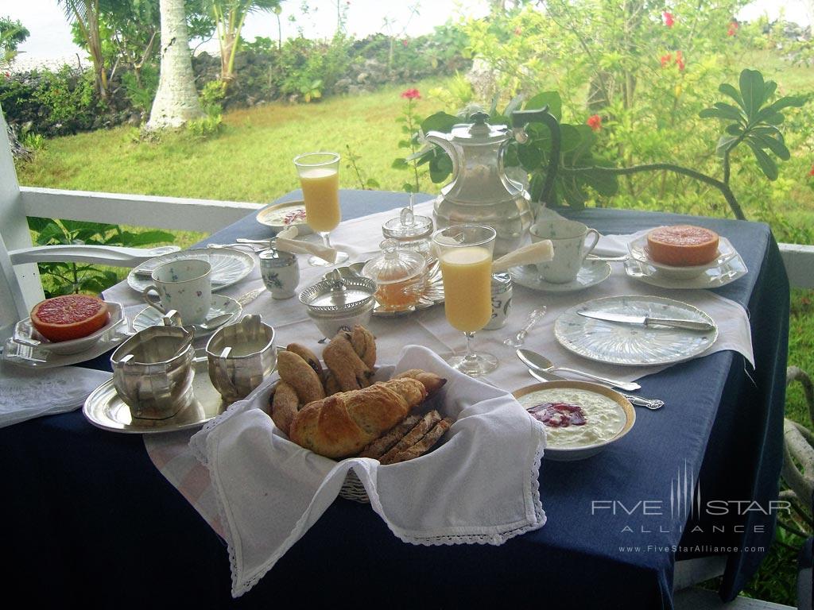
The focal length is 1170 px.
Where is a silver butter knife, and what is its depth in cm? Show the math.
Location: (649, 321)
Endpoints: (577, 311), (714, 328)
Size in pixels = sqrt((714 - 577)^2 + (328 - 311)^2) = 138 px
Real size: about 16.6 cm
Distance from the camera = focal length * real size / size in pixels = 1170 * 16.6 / 138 = 140.7 cm
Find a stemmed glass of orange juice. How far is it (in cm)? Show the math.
Location: (468, 288)
Endpoints: (463, 225), (474, 376)
Size in pixels = sqrt((474 - 463)^2 + (376 - 225)^2) = 151 px
Real size: about 17.7 cm
Distance from the camera = focal length * real size / size in pixels = 1170 * 17.7 / 151 = 137.1 cm
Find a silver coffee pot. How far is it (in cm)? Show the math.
Location: (490, 176)
Endpoints: (495, 255), (513, 113)
Size in pixels = sqrt((513 - 495)^2 + (255 - 113)^2) = 143 px
Real size: about 19.7 cm
Distance from the camera = focal length * real size / size in pixels = 1170 * 19.7 / 143 = 161.2 cm
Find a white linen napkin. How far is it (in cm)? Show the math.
Location: (393, 489)
Endpoints: (216, 492), (539, 461)
Size in pixels = sqrt((539 - 216)^2 + (492 - 461)^2) = 324 px
Real size: about 30.9 cm
Distance from the camera = focal length * real size / size in pixels = 1170 * 30.9 / 324 = 111.6 cm
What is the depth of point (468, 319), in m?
1.364
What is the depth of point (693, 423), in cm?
122.3
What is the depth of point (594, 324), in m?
1.432
